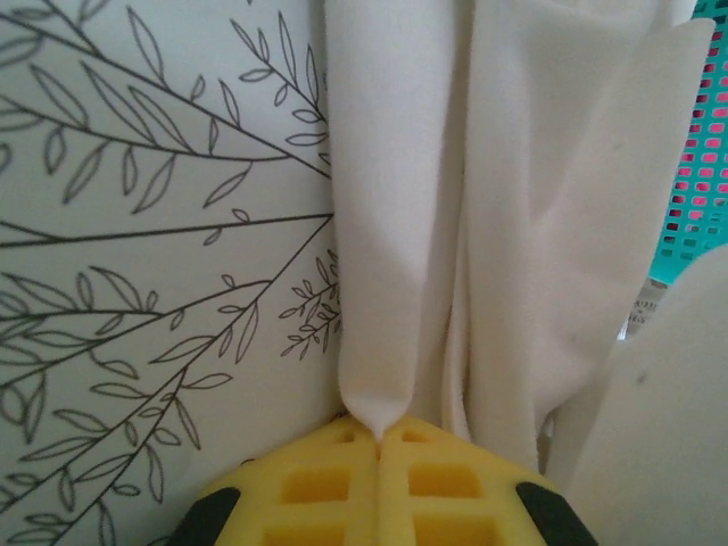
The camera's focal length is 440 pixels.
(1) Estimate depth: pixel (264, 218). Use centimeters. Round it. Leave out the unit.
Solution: 7
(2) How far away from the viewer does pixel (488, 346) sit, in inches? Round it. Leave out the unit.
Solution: 4
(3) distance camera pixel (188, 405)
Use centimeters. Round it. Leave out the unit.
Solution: 6
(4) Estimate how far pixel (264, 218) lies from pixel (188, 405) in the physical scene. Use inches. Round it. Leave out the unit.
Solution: 1
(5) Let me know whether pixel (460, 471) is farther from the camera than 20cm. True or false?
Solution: false
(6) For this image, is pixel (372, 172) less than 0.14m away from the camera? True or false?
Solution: true
